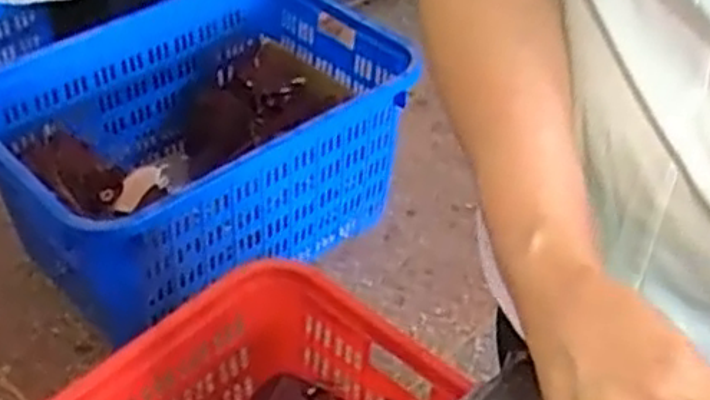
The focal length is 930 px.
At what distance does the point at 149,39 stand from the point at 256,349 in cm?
68.8

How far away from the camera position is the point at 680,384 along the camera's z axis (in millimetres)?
330

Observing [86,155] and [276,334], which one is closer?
[276,334]

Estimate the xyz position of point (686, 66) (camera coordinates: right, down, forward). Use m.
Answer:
(0.148, -0.060, 0.419)

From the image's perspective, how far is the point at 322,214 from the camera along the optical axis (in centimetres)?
151.2

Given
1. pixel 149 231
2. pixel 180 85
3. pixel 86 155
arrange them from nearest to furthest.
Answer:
pixel 149 231, pixel 86 155, pixel 180 85

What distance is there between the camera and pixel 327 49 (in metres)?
1.624

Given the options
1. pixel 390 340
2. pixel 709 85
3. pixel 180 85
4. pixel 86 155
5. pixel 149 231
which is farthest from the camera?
pixel 180 85

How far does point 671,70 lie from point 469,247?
112.3cm

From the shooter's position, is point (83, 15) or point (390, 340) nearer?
point (390, 340)

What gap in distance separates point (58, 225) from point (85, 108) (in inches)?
16.20

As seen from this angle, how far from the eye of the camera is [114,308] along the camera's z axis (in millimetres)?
1334

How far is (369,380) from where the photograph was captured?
110.0cm

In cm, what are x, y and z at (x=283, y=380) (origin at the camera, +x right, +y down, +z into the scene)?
(-8.5, 21.4, 110.3)

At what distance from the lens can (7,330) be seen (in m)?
1.463

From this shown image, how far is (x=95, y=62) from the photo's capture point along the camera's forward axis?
62.79 inches

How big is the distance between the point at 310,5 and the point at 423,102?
12.76 inches

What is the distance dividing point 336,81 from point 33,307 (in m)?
0.626

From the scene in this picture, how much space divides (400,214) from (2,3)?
0.801 metres

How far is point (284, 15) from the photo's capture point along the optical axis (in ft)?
5.371

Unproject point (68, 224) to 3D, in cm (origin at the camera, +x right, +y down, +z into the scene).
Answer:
(-37.7, 3.2, 121.7)

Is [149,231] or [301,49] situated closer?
[149,231]

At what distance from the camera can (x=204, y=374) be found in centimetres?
116.4
